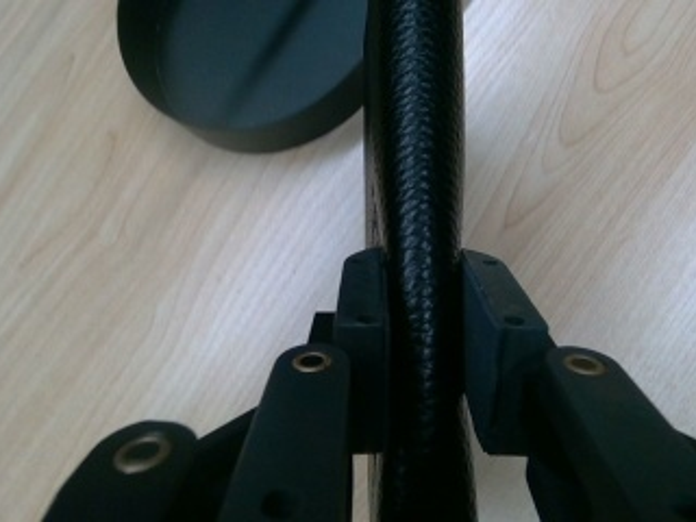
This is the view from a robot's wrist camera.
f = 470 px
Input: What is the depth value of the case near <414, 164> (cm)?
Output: 10 centimeters
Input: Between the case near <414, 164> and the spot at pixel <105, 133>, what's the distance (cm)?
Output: 25 centimeters
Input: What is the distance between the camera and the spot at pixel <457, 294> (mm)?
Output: 96 millimeters
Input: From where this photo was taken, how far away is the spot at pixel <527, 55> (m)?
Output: 0.22 meters
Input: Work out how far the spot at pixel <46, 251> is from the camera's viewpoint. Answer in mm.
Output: 286 millimeters
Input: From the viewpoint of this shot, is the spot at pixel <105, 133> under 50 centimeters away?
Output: Yes
